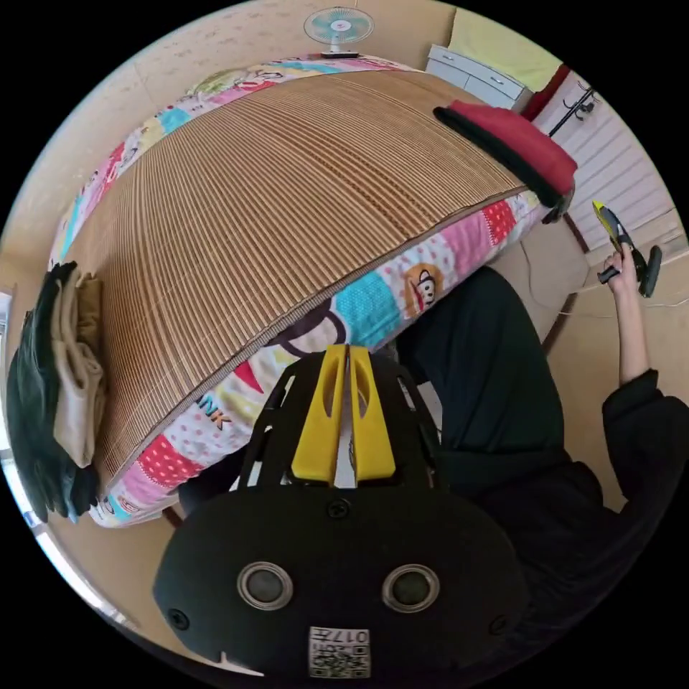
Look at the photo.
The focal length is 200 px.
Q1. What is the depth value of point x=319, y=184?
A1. ~23.9 cm.

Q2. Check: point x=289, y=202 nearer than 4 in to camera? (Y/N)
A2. N.

